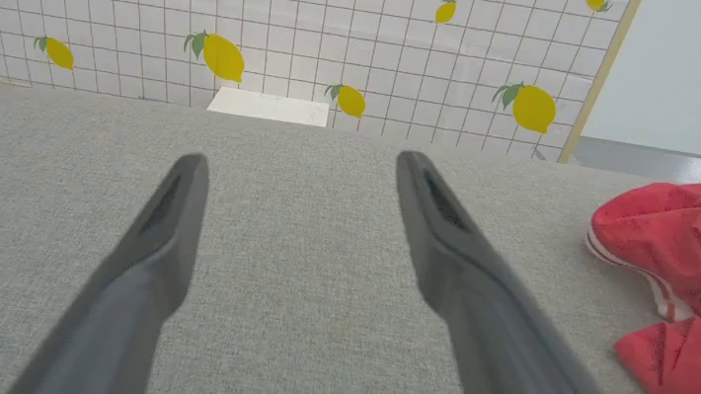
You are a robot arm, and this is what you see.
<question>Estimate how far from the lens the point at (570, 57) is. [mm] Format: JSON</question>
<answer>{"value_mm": 878}</answer>
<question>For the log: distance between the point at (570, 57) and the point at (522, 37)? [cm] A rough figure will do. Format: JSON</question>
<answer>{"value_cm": 9}</answer>
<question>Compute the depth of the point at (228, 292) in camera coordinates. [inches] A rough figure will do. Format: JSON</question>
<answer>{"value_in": 10}</answer>
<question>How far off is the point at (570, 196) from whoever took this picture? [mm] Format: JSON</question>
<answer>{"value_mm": 403}</answer>
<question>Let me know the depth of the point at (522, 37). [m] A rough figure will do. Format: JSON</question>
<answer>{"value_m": 0.86}</answer>
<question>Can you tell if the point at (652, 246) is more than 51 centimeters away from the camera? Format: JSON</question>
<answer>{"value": false}</answer>
